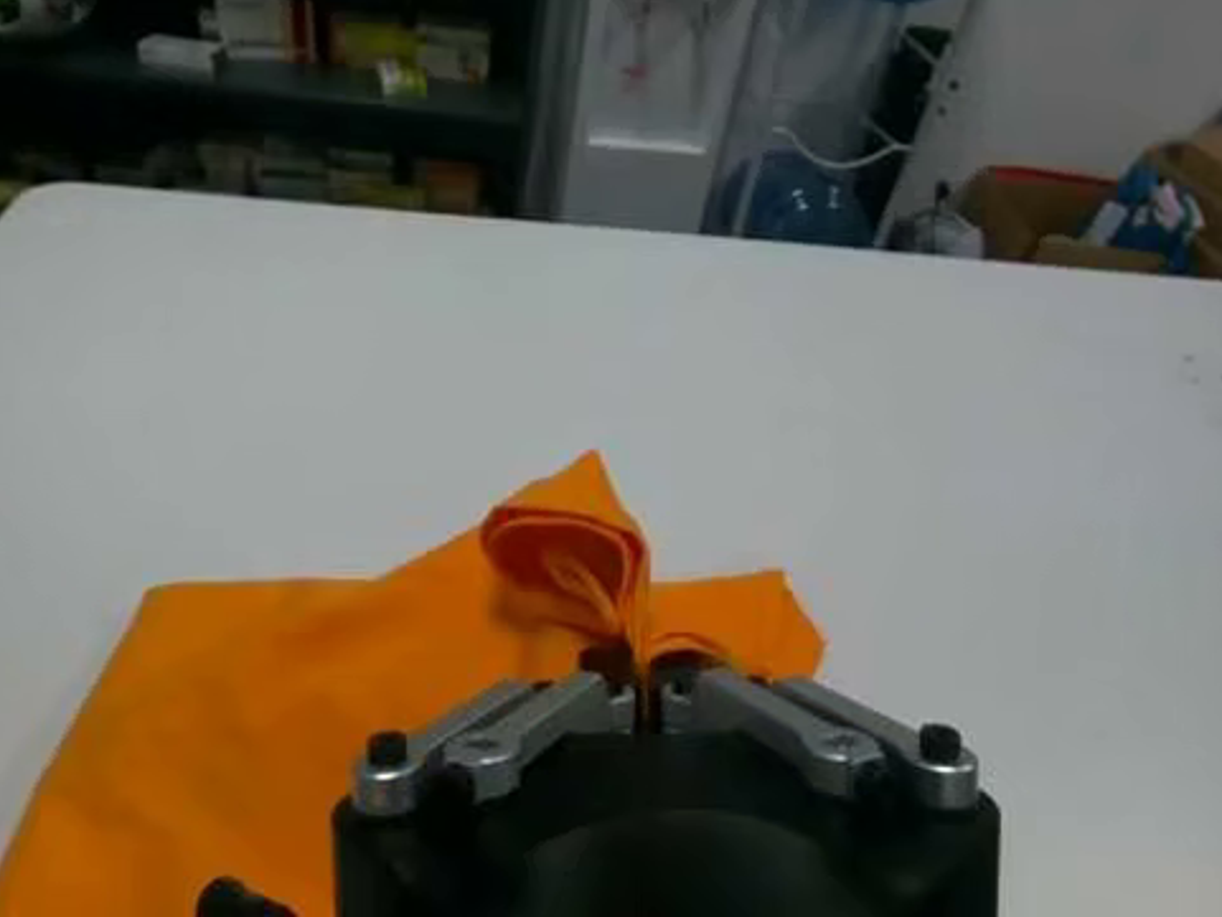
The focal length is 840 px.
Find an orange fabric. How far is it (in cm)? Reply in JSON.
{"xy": [260, 671], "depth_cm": 30.5}
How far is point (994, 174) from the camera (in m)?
2.098
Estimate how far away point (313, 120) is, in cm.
182.9
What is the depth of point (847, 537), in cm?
43.8
